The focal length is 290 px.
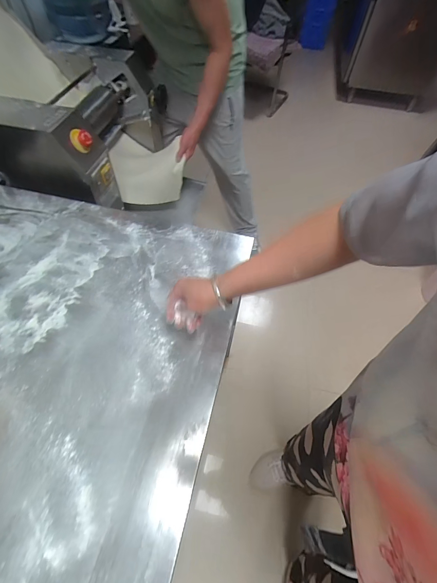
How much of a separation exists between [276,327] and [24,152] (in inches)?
42.29

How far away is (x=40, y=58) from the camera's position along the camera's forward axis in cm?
100.7

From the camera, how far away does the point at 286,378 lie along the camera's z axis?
49.88 inches

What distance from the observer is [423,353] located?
186mm

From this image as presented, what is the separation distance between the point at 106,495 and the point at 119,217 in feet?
1.974

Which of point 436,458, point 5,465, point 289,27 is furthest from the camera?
point 289,27

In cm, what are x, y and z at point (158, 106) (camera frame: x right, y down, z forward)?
(-24.6, -75.6, 117.4)

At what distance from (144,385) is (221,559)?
0.934 meters

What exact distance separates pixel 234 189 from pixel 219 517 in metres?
1.396

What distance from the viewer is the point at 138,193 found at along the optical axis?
41.98 inches

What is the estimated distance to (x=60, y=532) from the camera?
0.395 metres

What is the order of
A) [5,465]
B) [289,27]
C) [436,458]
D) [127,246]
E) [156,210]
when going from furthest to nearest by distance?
[289,27] → [156,210] → [127,246] → [5,465] → [436,458]

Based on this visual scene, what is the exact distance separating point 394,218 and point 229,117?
1.106 m

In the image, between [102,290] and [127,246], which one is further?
[127,246]

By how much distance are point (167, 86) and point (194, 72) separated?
0.117 metres

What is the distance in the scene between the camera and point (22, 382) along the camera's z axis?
1.670 feet

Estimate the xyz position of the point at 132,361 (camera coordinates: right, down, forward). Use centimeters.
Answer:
(-16.3, 13.2, 54.4)

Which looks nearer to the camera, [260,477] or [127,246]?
[127,246]

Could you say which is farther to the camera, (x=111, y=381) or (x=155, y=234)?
(x=155, y=234)

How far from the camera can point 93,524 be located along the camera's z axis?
402 millimetres

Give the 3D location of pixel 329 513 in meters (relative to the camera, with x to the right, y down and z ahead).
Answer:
(0.317, 0.634, 0.821)

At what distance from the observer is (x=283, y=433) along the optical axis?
121.7cm

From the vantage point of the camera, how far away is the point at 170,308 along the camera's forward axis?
512 mm
